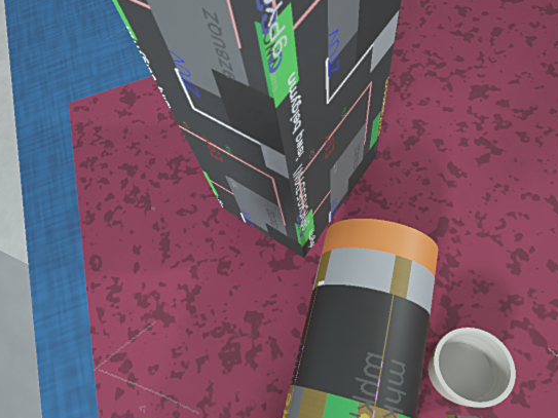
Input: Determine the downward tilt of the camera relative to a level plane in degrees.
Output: Around 63 deg
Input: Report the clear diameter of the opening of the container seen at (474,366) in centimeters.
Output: Around 3.0 cm
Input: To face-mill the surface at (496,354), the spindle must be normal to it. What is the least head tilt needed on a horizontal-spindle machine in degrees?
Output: Around 3 deg
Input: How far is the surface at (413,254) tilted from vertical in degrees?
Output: Around 59 deg
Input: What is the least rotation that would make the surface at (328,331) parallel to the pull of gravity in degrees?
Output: Around 57 deg
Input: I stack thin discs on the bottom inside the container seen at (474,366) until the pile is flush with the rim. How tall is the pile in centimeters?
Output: Around 2.0 cm
